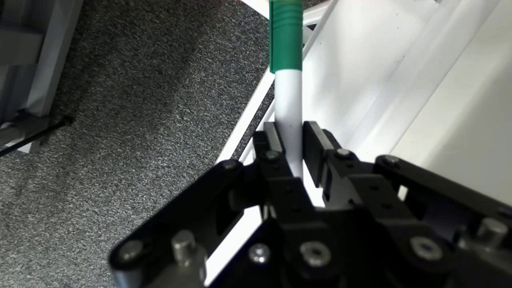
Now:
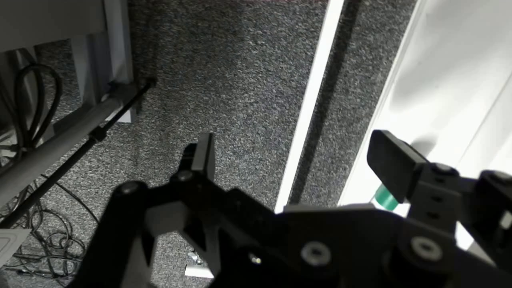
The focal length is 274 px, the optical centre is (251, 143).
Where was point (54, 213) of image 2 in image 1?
out of view
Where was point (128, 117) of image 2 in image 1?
[27, 147]
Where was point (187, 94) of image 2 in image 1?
[102, 141]
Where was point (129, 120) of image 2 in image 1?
[27, 149]
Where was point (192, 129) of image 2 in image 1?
[96, 174]
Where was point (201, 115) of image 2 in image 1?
[109, 164]
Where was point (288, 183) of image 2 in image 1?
hidden
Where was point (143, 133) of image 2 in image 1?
[39, 165]
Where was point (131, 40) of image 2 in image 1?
[61, 77]
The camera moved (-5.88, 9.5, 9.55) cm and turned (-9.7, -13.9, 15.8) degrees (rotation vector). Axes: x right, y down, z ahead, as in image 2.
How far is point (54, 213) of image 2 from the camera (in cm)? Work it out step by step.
In image 1: out of view, so can't triangulate
Estimated depth ≈ 107.5 cm
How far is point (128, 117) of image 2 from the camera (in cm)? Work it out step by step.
In image 1: (27, 147)
Lens distortion: small
With the camera's turn undone = (27, 147) rotated by (9.7, 13.9, -15.8) degrees = (123, 147)
Disparity in y = 147 - 117 = 30 px
Pixels from centre = 147 - 143 = 4 px
Depth = (focal length · move down - pixels from centre · move ahead) / disparity = (274 · 9.5 - 4 · 9.55) / 30 = (2603 - 38.2) / 30 = 2564.8 / 30 = 85.5 cm
